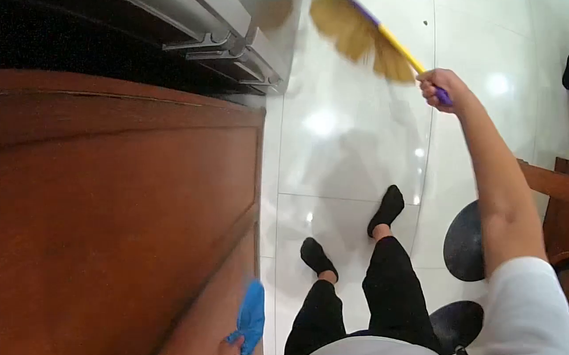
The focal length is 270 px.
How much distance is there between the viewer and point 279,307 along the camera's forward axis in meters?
1.226

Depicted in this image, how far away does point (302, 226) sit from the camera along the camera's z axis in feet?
3.712

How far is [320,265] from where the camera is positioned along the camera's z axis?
1.136 metres

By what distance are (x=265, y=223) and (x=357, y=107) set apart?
2.004ft

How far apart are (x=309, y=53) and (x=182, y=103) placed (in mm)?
712

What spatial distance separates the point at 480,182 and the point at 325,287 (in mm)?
812

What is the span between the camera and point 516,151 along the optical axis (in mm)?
920

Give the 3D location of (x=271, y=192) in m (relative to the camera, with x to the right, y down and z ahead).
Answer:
(-0.052, 0.061, 1.126)

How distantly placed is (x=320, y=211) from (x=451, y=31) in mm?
987

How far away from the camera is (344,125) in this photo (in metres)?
1.033

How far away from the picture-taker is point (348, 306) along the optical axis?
923 millimetres

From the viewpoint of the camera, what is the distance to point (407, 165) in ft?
3.309

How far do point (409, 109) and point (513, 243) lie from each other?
86.1 centimetres

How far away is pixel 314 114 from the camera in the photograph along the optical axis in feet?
3.430

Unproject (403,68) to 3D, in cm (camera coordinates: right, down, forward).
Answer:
(45.6, -44.2, 93.7)

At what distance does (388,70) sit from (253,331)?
1.004 metres

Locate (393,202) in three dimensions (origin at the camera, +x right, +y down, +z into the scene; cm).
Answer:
(43.9, 9.9, 104.1)

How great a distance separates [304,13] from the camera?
3.241ft
